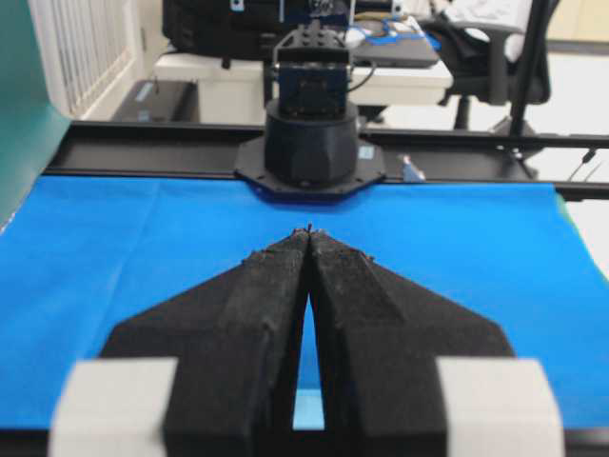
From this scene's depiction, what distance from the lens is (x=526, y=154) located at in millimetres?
871

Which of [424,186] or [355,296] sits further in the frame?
[424,186]

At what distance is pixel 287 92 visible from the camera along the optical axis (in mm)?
708

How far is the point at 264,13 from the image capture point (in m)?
1.274

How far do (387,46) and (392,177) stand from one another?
2.218ft

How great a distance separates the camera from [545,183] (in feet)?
2.421

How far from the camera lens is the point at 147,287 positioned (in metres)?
0.599

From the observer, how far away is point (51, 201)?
0.741 meters

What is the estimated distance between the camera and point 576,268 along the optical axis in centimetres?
59.5

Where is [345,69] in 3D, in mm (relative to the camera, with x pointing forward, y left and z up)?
(691, -60, 177)

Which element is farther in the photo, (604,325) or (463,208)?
(463,208)

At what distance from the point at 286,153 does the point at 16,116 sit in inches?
13.98

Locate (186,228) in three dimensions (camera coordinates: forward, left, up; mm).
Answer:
(680, 120, -4)

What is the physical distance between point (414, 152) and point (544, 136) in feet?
0.643

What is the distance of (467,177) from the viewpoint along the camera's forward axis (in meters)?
0.787

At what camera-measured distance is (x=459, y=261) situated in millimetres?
612

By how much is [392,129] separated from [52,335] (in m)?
0.557

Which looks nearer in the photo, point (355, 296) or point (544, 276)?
point (355, 296)

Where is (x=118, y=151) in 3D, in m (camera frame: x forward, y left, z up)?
(0.855, 0.248, 0.103)

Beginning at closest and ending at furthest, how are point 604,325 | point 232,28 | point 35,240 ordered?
point 604,325 → point 35,240 → point 232,28

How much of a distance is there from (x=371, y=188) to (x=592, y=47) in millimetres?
3737

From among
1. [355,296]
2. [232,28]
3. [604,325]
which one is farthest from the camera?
[232,28]

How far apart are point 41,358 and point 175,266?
0.159 meters
